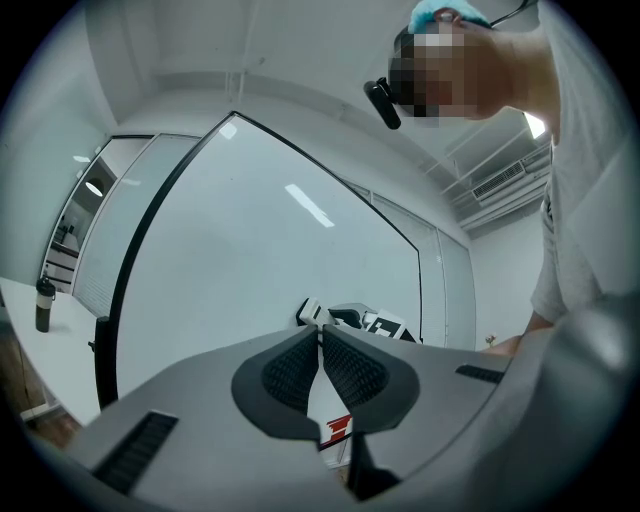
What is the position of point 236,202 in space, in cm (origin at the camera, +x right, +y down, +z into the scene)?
(-17.1, -10.8, 27.9)

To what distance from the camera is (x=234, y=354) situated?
0.064 metres

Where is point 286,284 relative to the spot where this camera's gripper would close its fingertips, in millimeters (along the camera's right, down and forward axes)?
(-79, 10, 206)

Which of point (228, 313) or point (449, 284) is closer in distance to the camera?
point (228, 313)

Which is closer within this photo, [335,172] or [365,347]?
[365,347]

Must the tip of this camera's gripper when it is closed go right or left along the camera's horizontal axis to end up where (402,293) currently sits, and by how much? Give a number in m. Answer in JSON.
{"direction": "right", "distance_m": 0.386}

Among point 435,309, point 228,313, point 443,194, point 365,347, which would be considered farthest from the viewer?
point 443,194

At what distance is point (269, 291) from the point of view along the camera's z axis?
290 millimetres

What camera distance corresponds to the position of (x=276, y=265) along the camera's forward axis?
31.0 centimetres

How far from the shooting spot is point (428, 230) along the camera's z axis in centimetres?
156.0

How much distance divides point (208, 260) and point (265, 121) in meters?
1.688

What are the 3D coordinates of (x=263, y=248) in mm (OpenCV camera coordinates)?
(-115, -14, 299)

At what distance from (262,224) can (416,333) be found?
36.76 inches

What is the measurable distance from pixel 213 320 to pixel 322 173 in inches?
19.31

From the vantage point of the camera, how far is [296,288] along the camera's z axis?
1.079ft

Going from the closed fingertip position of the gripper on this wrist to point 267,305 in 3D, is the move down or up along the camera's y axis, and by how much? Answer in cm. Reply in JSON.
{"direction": "down", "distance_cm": 4.7}

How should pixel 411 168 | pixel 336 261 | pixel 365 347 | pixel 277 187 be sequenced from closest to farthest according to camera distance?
1. pixel 365 347
2. pixel 277 187
3. pixel 336 261
4. pixel 411 168

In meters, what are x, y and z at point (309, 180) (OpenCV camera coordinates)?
(-0.030, -0.220, 0.418)

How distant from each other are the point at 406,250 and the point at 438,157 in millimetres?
2038

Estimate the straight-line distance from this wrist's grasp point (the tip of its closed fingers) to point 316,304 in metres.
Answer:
0.217

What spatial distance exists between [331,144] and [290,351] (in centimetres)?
176.6

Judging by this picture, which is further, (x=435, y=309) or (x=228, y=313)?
(x=435, y=309)

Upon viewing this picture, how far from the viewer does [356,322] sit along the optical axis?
0.300 m

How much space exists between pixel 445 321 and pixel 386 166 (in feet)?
6.191

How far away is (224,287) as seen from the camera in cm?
24.0

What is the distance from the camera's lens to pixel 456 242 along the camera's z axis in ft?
5.864

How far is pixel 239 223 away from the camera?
0.908 ft
